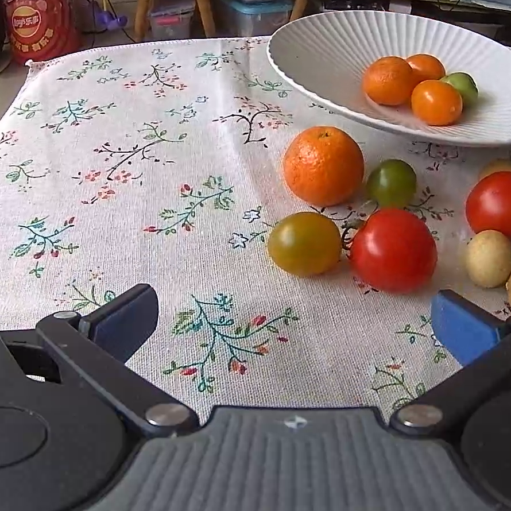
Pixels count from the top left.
Is the yellow-green tomato at (x=306, y=246) or the white ribbed plate at (x=322, y=54) the nearer one? The yellow-green tomato.
Determine whether the yellow-green tomato at (x=306, y=246) is narrower than 2 centimetres. Reply YES or NO. NO.
